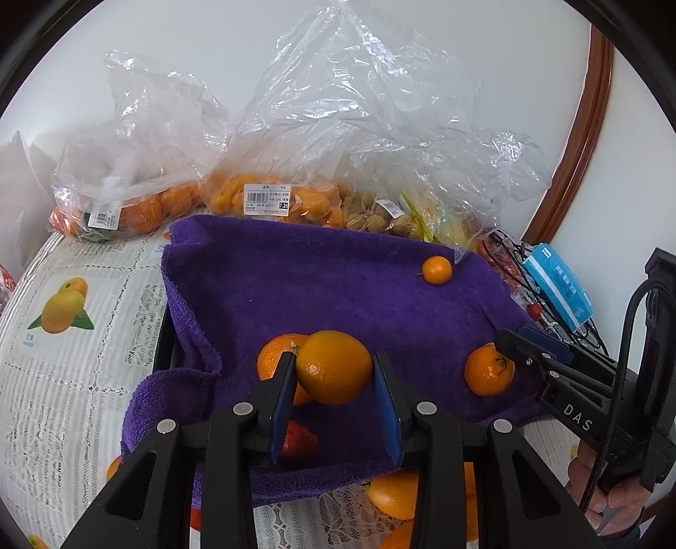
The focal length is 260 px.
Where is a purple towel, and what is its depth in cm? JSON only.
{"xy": [321, 287], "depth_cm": 23.0}
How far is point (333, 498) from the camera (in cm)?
11.4
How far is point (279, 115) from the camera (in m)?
0.138
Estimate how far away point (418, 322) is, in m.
0.231
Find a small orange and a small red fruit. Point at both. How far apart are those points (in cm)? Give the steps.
Small orange: at (437, 270), depth ≈ 26.8 cm
Small red fruit: at (300, 441), depth ≈ 11.4 cm
Difference in the image plane ≈ 16.4 cm
Depth difference = 26.8 - 11.4 = 15.4 cm
Straight-line distance = √(difference in the image plane² + depth difference²) = √(16.4² + 15.4²) = 22.5 cm
